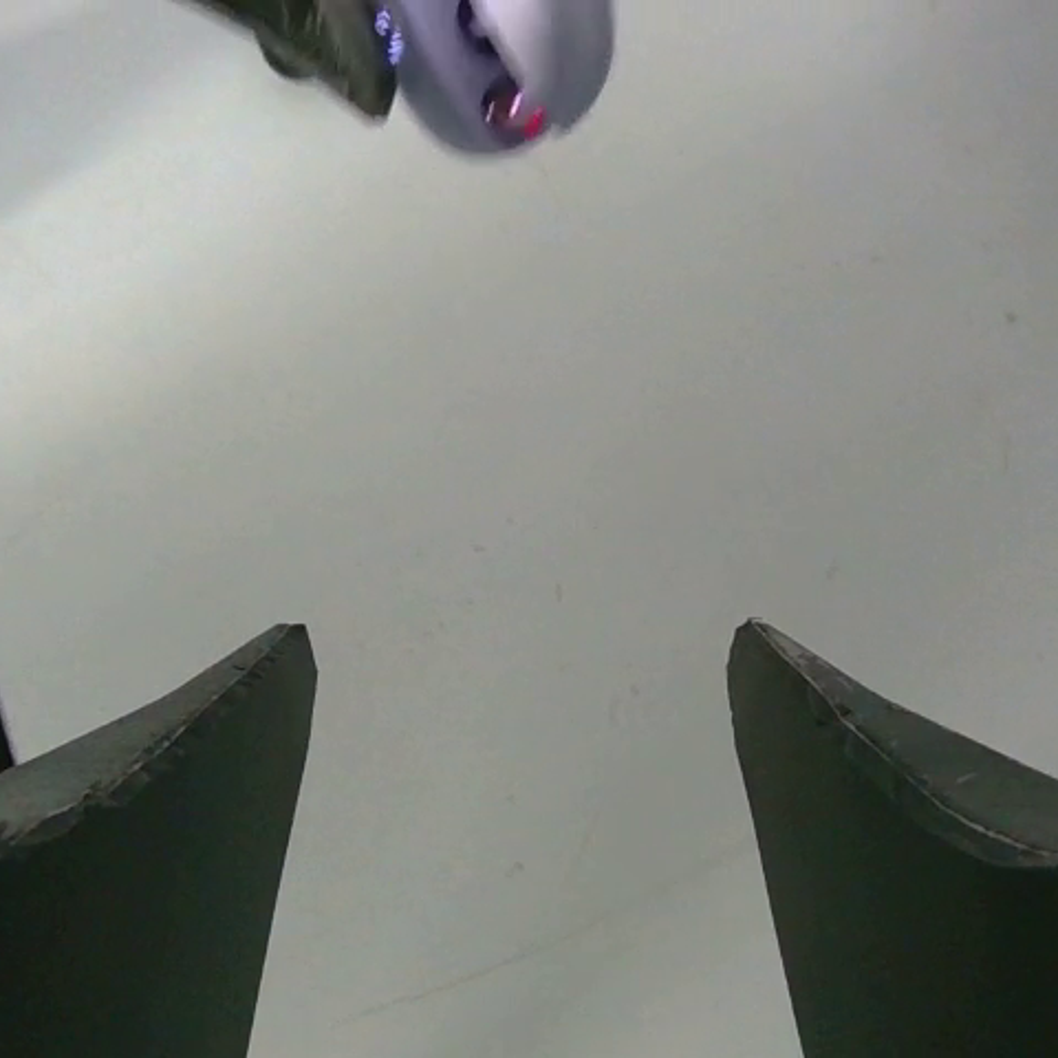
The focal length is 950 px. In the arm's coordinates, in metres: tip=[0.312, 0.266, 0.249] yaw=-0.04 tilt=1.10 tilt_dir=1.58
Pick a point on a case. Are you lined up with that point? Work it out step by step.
Case: pixel (519, 56)
Going straight down, the gripper lands at: (582, 699)
Offset right in the picture ~ -0.001 m
Offset up in the picture ~ 0.110 m
Picture right, in the arm's axes = (cos(yaw), sin(yaw)) = (cos(-0.04), sin(-0.04)) = (0.999, -0.040)
Picture up, in the arm's axes = (-sin(yaw), cos(yaw)) = (0.040, 0.999)
Move = offset right * picture right + offset up * picture up = -0.001 * (0.999, -0.040) + 0.110 * (0.040, 0.999) = (0.003, 0.110) m
Target = tip + move = (0.312, 0.266) + (0.003, 0.110) = (0.315, 0.376) m
Distance to move = sqrt(0.003**2 + 0.110**2) = 0.110 m
Lined up (within 0.02 m)? 0.110 >= 0.02, so no
